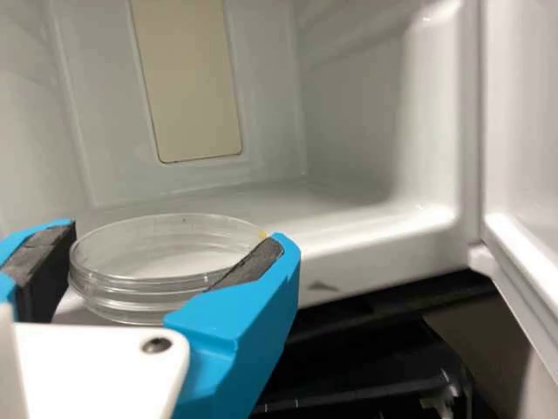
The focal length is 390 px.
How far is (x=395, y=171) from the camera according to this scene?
31.6 cm

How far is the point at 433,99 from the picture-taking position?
0.855ft

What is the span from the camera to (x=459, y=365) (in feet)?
0.761

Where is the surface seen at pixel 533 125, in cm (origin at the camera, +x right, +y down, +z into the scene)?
(13.9, -4.6, 21.6)

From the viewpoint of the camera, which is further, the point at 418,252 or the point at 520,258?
the point at 418,252

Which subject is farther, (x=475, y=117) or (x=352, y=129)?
(x=352, y=129)

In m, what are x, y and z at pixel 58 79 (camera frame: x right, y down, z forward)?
(-0.232, -0.136, 0.418)

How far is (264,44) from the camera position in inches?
17.49

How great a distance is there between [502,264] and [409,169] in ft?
0.316

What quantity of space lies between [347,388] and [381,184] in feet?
0.573

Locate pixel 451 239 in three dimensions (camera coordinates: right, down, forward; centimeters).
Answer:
(11.3, 2.0, 25.9)

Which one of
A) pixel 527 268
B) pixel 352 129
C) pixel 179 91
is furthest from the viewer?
pixel 179 91

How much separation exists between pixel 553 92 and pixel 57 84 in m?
0.437

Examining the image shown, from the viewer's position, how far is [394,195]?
32.0cm

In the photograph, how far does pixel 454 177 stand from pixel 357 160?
127 millimetres

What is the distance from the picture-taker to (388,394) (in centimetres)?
21.9

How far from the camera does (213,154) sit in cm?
46.3

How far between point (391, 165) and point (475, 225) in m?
0.085

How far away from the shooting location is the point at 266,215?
33.9 centimetres

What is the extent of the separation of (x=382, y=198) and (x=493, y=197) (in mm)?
99

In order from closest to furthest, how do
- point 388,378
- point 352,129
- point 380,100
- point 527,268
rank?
point 527,268 → point 388,378 → point 380,100 → point 352,129

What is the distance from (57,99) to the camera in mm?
416

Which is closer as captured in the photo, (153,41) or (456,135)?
(456,135)
